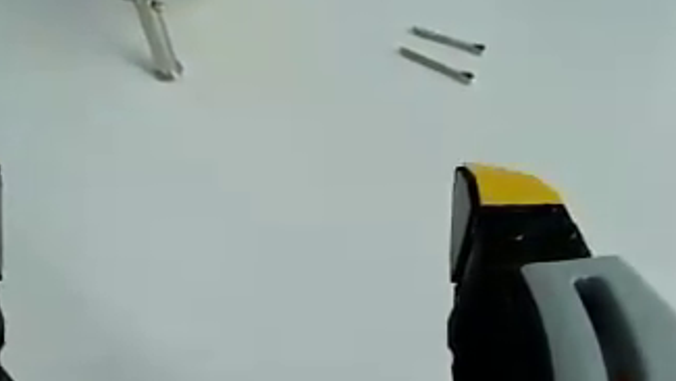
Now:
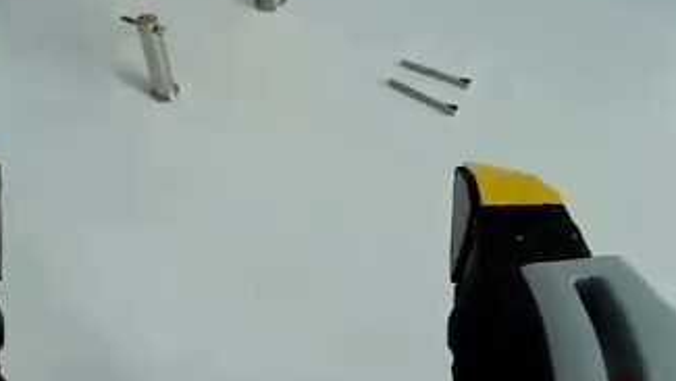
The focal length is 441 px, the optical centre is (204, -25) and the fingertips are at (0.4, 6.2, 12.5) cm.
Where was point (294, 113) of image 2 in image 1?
[301, 88]
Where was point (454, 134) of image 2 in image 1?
[469, 102]
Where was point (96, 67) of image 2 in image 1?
[100, 50]
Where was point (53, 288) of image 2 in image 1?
[58, 279]
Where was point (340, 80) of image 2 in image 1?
[344, 54]
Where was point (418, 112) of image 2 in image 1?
[430, 82]
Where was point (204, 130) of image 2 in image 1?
[209, 110]
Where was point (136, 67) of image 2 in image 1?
[138, 47]
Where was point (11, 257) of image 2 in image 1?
[10, 256]
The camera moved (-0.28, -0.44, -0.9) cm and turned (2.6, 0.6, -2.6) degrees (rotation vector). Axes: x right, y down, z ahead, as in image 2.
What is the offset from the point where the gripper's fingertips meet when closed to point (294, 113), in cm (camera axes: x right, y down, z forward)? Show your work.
In image 1: (301, 88)
Lens distortion: small
Corrected for the turn = (301, 88) rotated by (-2.6, -0.6, 2.6) degrees = (292, 114)
Shift in x = 292 - 294 = -2 px, too small to triangulate
Depth by eye ≈ 26.0 cm
Right of the camera ≈ 5.5 cm
Down from the camera ≈ 8.6 cm
Offset = (right, down, depth) - fingertips = (5.5, 8.6, 26.0) - (0.4, 6.2, 12.5) = (5.1, 2.4, 13.5) cm
Between the fingers? no
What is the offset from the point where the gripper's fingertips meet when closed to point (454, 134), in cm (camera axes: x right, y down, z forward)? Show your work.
In image 1: (469, 102)
Lens distortion: too large to triangulate
Depth by eye ≈ 21.8 cm
Right of the camera ≈ 14.7 cm
Down from the camera ≈ 9.4 cm
Offset = (right, down, depth) - fingertips = (14.7, 9.4, 21.8) - (0.4, 6.2, 12.5) = (14.3, 3.2, 9.3) cm
Between the fingers? no
